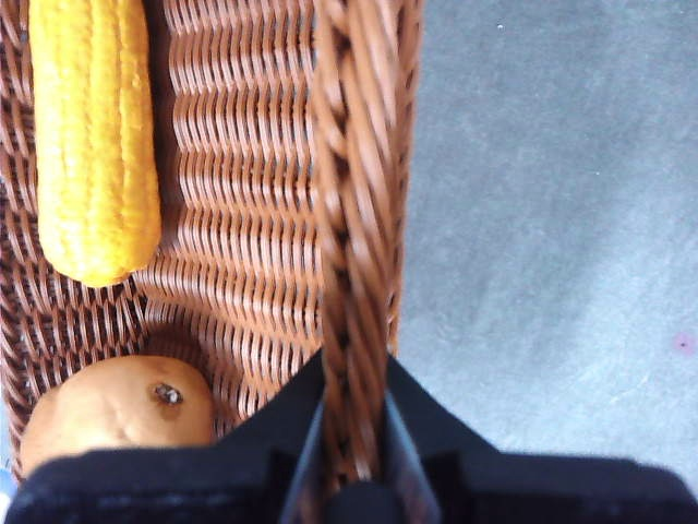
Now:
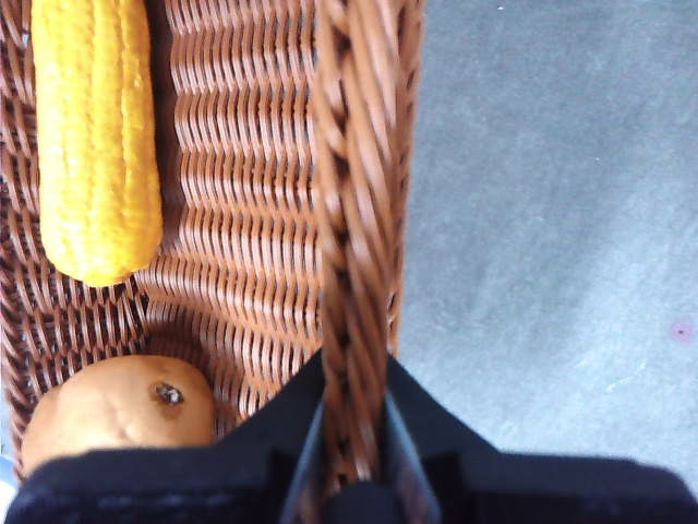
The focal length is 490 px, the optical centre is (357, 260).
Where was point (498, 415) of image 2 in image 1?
[502, 429]
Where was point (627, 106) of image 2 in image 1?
[626, 121]
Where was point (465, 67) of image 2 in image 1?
[465, 83]
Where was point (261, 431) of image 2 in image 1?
on the gripper
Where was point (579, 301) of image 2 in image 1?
[581, 315]
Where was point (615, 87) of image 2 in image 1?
[614, 103]
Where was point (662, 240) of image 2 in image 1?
[663, 254]
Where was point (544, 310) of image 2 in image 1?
[547, 323]
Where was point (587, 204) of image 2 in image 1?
[587, 218]
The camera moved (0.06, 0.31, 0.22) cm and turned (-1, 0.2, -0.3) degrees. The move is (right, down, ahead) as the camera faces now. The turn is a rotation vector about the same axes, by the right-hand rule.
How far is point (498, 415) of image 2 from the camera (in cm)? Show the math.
Match in image 1: (502, 429)
Lens distortion: small
Corrected for the turn = (502, 429) rotated by (1, -0.2, 0.3) degrees = (498, 420)
Disparity in y = 420 − 415 = 5 px, too small to triangulate
Depth by eye ≈ 28.0 cm
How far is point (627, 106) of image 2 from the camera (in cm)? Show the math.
Match in image 1: (626, 121)
Lens distortion: small
Corrected for the turn = (626, 121) rotated by (1, -0.2, 0.3) degrees = (626, 113)
Disparity in y = 113 − 106 = 7 px, too small to triangulate
Depth by eye ≈ 24.3 cm
